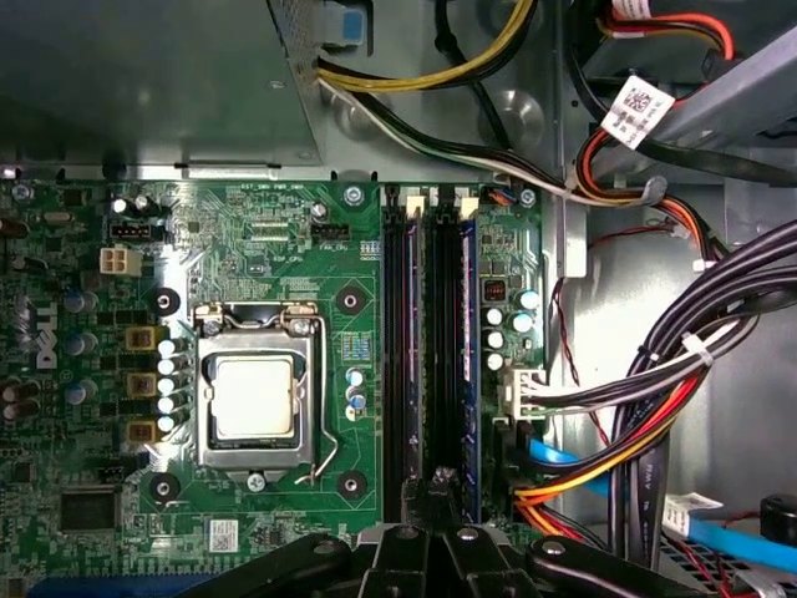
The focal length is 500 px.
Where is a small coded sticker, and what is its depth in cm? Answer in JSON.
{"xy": [222, 541], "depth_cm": 19.7}
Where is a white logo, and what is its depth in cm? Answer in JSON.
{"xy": [47, 314], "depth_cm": 19.6}
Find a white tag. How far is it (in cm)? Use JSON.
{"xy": [640, 105], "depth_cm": 13.3}
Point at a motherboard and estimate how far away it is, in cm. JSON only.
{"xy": [239, 358], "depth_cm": 19.4}
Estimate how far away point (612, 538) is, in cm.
15.7
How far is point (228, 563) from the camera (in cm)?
19.7
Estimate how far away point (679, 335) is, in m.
0.159
